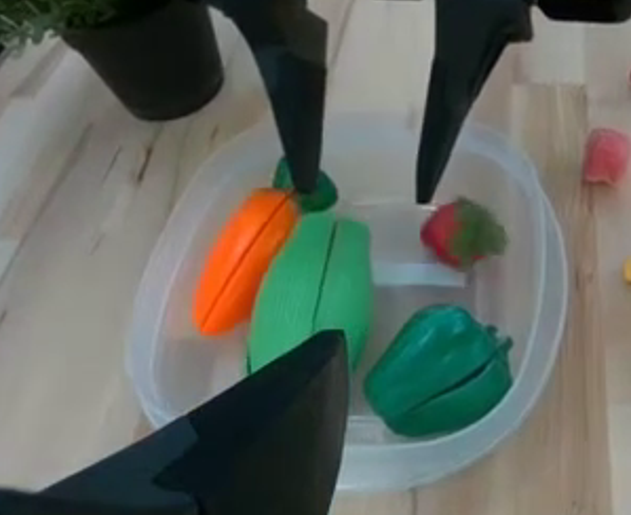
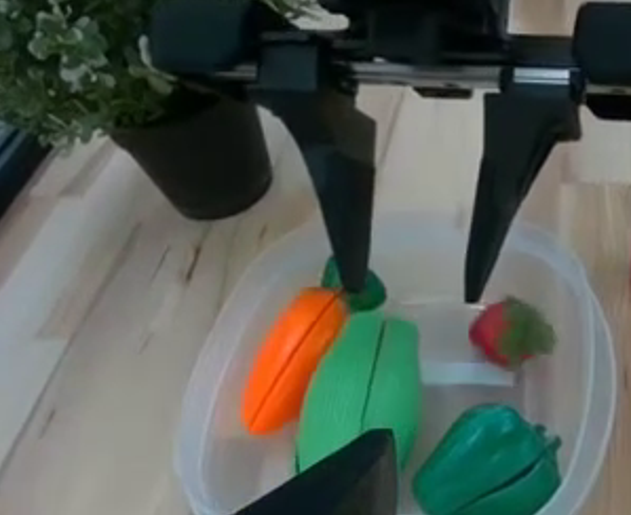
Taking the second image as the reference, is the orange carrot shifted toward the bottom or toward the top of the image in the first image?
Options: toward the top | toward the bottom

toward the top

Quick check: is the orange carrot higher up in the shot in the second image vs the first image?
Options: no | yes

no

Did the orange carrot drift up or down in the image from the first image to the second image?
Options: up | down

down

